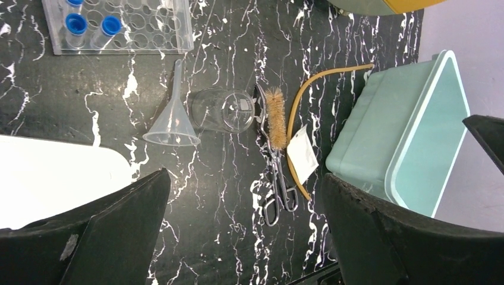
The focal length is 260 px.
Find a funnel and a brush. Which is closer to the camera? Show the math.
Funnel: at (172, 130), depth ≈ 28.2 cm
Brush: at (277, 130), depth ≈ 38.5 cm
Depths: 28.2 < 38.5
Closer: funnel
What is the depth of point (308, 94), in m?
0.458
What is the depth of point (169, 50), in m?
0.307
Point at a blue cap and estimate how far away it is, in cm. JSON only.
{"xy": [76, 22], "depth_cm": 18.8}
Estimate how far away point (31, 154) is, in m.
0.237
